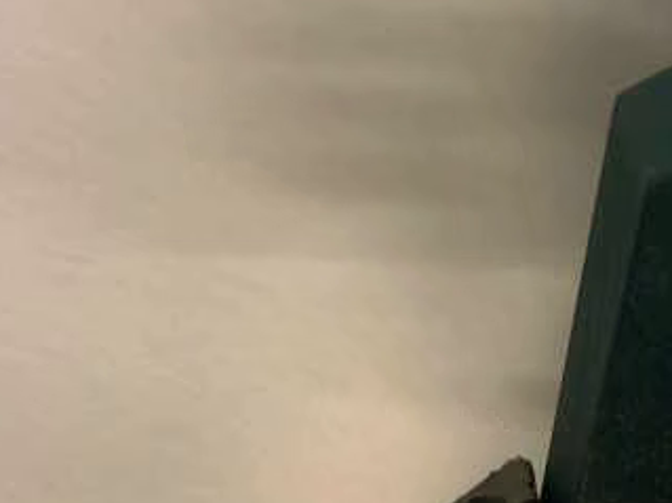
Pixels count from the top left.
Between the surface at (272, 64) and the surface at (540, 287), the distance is 74 mm.
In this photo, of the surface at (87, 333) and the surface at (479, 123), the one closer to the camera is the surface at (479, 123).
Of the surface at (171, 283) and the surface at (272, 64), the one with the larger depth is the surface at (171, 283).
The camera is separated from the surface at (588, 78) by 175 mm.
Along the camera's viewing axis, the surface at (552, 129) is 182 mm out.
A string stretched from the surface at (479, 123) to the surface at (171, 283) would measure 76 mm.
